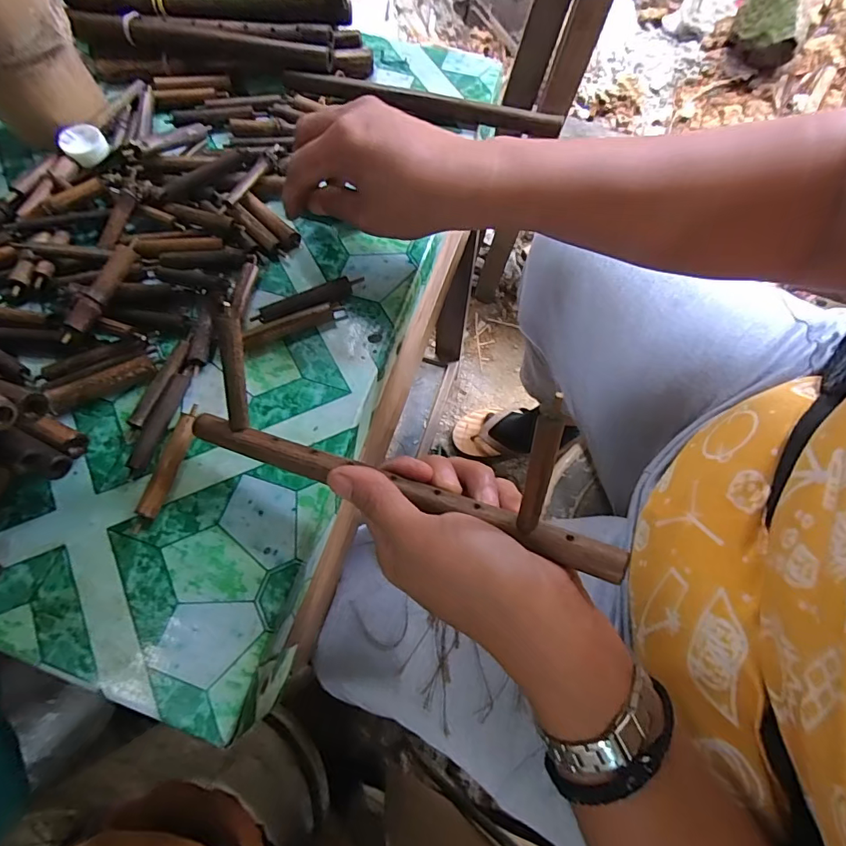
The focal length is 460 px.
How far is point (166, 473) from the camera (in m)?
0.267
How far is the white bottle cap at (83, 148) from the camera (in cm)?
36.1
